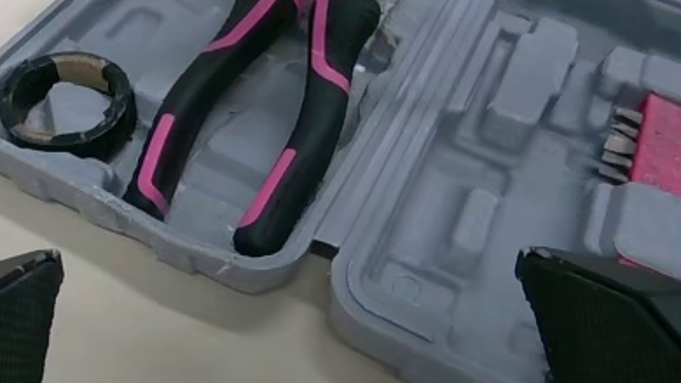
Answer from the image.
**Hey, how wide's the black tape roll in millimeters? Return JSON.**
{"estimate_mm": 43}

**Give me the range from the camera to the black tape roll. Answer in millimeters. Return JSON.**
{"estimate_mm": 217}

